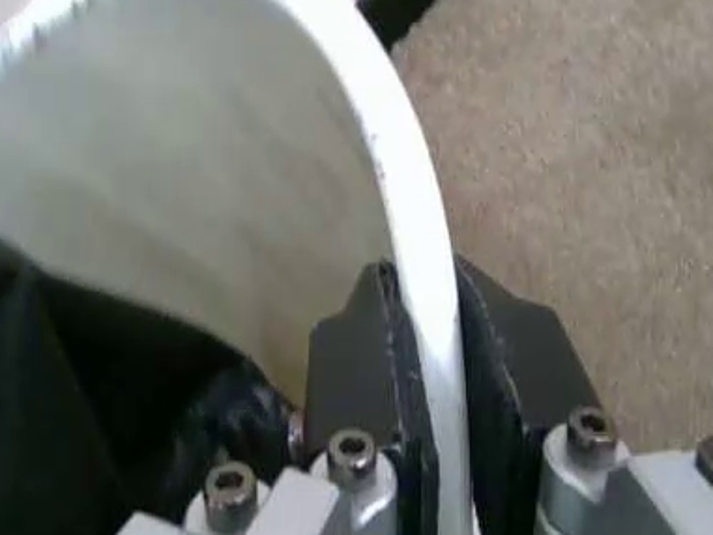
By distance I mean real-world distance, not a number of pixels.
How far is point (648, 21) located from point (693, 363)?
0.19 metres

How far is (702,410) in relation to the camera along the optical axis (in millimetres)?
328

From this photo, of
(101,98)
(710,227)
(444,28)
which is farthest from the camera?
(444,28)

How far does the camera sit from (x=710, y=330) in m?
0.34

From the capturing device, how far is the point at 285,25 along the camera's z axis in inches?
5.69

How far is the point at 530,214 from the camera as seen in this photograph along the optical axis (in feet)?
1.35

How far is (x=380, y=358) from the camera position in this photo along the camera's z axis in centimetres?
10.0

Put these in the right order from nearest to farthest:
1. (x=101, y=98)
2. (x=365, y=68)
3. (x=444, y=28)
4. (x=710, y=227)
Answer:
(x=365, y=68), (x=101, y=98), (x=710, y=227), (x=444, y=28)

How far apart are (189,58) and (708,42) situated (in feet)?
1.19

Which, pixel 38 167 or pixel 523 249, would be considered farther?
pixel 523 249

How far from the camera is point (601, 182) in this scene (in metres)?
0.40

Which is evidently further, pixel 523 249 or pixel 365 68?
pixel 523 249

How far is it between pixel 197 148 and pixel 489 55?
319 millimetres

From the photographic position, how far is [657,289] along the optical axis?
360mm

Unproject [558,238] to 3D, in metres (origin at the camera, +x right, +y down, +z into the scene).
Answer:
(0.132, -0.014, 0.399)

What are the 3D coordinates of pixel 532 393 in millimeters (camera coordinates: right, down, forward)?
(27, 14, 91)

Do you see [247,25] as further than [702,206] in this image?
No

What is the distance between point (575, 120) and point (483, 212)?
0.255 feet

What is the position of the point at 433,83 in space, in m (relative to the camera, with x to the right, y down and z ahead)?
(0.060, -0.108, 0.479)

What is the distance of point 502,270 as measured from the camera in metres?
0.41

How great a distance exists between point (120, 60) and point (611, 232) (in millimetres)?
309

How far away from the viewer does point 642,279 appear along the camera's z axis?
0.37 m

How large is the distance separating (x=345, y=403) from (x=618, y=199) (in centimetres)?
34.4
